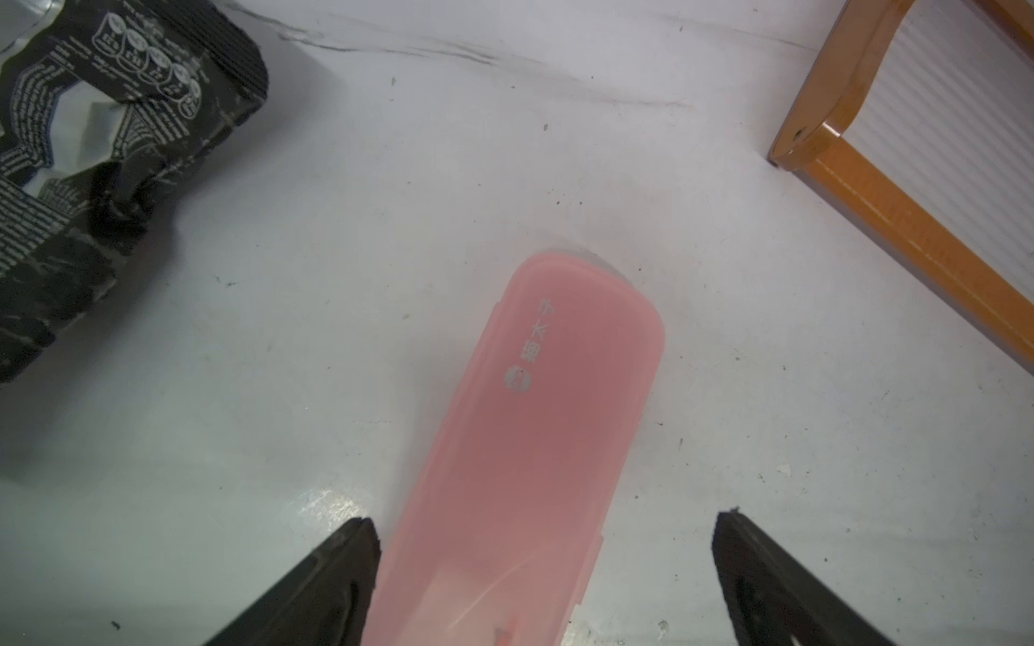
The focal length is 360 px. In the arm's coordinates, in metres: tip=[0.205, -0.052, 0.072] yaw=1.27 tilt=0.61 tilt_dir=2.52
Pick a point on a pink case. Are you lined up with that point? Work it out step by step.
Pink case: at (490, 557)
Spot straight below the gripper: (502, 466)
Error right in the image ≈ -0.004 m
Error up in the image ≈ -0.034 m
Image right, in the arm's axes = (cos(yaw), sin(yaw)) = (cos(1.27), sin(1.27)) = (0.296, 0.955)
Image up, in the arm's axes = (-sin(yaw), cos(yaw)) = (-0.955, 0.296)
Move = error right × image right + error up × image up = -0.004 × (0.296, 0.955) + (-0.034) × (-0.955, 0.296) = (0.031, -0.014) m
Target = tip + move = (0.205, -0.052) + (0.031, -0.014) = (0.236, -0.066) m
Distance to move = √(0.031² + (-0.014)²) = 0.034 m
Lined up (within 0.02 m)? 0.034 ≥ 0.02, so no
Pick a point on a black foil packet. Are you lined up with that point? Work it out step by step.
Black foil packet: at (131, 82)
Spot straight below the gripper: (502, 466)
Error right in the image ≈ -0.129 m
Error up in the image ≈ 0.129 m
Image right, in the arm's axes = (cos(yaw), sin(yaw)) = (cos(1.27), sin(1.27)) = (0.296, 0.955)
Image up, in the arm's axes = (-sin(yaw), cos(yaw)) = (-0.955, 0.296)
Move = error right × image right + error up × image up = -0.129 × (0.296, 0.955) + 0.129 × (-0.955, 0.296) = (-0.161, -0.085) m
Target = tip + move = (0.205, -0.052) + (-0.161, -0.085) = (0.044, -0.137) m
Distance to move = √((-0.161)² + (-0.085)²) = 0.182 m
Lined up (within 0.02 m)? 0.182 ≥ 0.02, so no
